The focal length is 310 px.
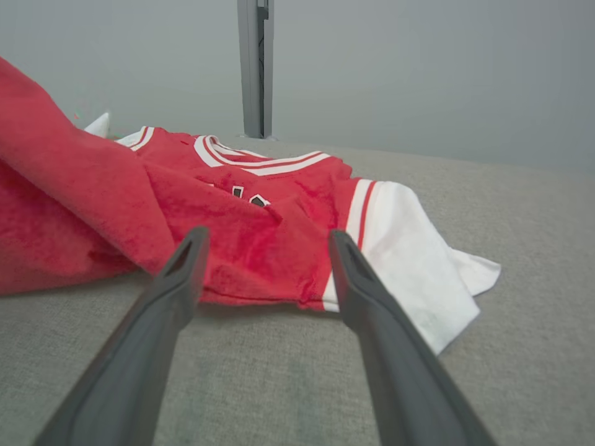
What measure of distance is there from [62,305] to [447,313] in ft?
0.72

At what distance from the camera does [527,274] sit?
0.725ft

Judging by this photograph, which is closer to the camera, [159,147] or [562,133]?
[159,147]

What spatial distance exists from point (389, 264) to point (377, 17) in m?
0.50

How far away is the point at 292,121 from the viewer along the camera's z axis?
25.77 inches

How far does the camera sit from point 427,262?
0.19 metres

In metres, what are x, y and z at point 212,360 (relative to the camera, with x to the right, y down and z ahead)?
(-0.044, 0.071, 0.155)

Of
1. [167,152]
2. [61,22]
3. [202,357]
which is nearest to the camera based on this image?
[202,357]

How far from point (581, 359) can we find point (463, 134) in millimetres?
534

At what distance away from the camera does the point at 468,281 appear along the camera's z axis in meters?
0.20

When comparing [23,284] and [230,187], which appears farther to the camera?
[230,187]

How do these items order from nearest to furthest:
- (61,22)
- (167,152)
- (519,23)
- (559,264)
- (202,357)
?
(202,357), (559,264), (167,152), (519,23), (61,22)

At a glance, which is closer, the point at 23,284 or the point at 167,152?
the point at 23,284

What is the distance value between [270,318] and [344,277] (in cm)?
10.0

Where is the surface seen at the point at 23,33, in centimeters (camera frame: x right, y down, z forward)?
(-60.3, -42.1, 59.2)

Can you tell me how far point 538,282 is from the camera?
21.6cm

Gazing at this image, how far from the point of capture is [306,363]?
159mm

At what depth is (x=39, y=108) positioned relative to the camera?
0.483 feet

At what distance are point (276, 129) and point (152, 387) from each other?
2.150ft

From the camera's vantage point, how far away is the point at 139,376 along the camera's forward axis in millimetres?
59

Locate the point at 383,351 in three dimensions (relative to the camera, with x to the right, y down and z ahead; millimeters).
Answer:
(19, 29, 70)

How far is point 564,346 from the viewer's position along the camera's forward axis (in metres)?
0.18

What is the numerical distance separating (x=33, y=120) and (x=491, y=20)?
25.06 inches
